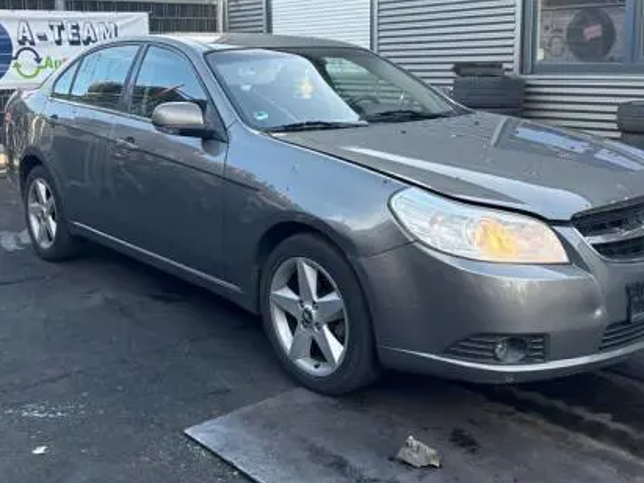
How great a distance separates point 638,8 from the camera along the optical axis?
7.77 meters

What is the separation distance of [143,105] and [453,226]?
231cm

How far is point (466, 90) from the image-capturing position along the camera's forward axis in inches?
327

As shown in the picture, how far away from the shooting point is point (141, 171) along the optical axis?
4.49 metres

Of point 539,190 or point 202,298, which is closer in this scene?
point 539,190

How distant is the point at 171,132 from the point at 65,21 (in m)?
7.17

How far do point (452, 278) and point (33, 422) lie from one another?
1868mm

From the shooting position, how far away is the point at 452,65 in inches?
365

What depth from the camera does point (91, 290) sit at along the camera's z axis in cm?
519

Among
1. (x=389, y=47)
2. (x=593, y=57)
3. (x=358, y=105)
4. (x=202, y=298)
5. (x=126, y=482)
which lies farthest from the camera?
(x=389, y=47)

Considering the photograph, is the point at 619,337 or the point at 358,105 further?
the point at 358,105

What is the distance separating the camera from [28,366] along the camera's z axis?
13.1ft

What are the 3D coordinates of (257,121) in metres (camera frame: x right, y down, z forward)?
(-0.32, -0.60, 3.93)

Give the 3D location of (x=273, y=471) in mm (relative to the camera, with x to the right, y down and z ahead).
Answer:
(-183, 849, 3034)

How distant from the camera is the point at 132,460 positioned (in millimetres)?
3130

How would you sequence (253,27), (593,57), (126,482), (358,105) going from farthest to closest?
(253,27), (593,57), (358,105), (126,482)

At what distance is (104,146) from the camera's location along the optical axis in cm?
482

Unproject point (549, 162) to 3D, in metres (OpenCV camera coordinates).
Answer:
(0.99, -0.35, 3.55)

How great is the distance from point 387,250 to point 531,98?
606 cm

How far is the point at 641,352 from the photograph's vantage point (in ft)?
10.8

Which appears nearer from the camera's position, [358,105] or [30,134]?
[358,105]

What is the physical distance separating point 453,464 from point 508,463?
21cm

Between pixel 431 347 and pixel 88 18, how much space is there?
29.5 ft
